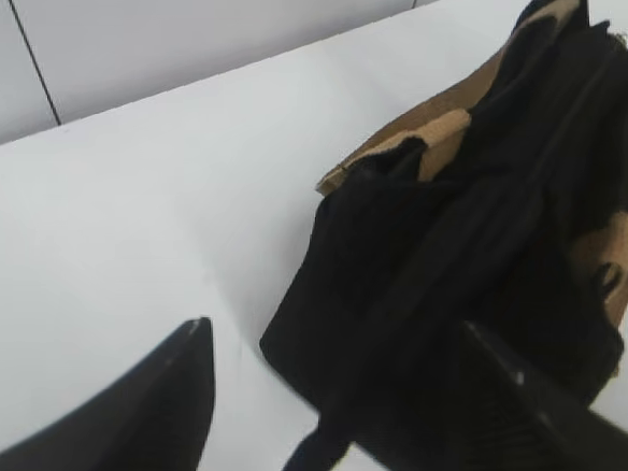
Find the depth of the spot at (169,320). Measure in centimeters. 30.2 cm
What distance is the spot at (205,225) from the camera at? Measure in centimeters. 34.0 cm
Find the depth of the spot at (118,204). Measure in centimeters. 33.8 cm
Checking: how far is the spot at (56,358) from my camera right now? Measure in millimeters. 285 mm
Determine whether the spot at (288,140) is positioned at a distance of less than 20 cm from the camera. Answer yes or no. no
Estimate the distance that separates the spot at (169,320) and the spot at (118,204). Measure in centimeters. 8.8 cm
